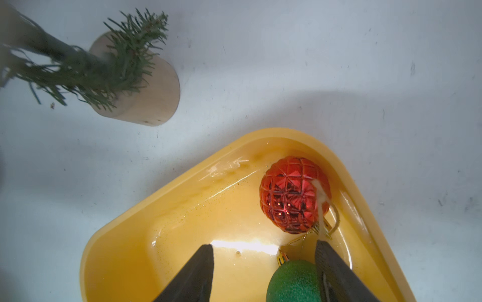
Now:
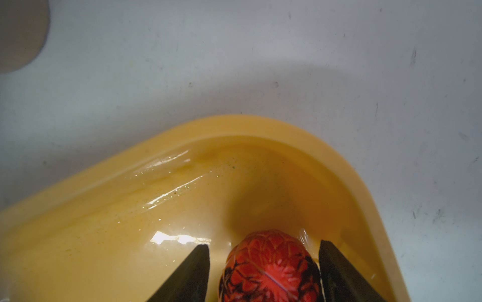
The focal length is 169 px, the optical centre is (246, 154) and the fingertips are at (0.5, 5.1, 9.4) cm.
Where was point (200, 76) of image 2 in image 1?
[252, 111]
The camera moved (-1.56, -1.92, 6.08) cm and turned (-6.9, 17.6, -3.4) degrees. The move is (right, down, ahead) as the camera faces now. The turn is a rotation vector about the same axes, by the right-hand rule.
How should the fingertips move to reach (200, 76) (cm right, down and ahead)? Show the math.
Match in image 1: (252, 111)
Lens distortion: small
Without the rotation = (252, 111) rotated by (6.9, -17.6, 3.4) degrees = (201, 85)
Shift in y = 85 - 76 = 9 px, too small to triangulate
Estimated depth ≈ 11.2 cm
Right of the camera ≈ -3.0 cm
Down from the camera ≈ -4.8 cm
Offset = (right, down, depth) - fingertips = (-3.0, -4.8, 11.2) - (0.5, 5.1, 9.4) = (-3.5, -9.9, 1.8) cm
Is that point where the fingertips would close? no
